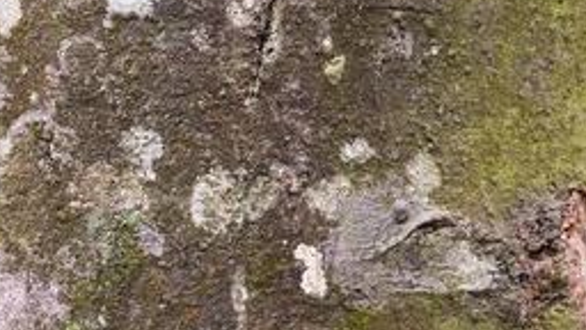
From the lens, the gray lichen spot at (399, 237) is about 22.7 inches away.
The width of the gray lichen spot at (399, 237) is 2.1 inches.
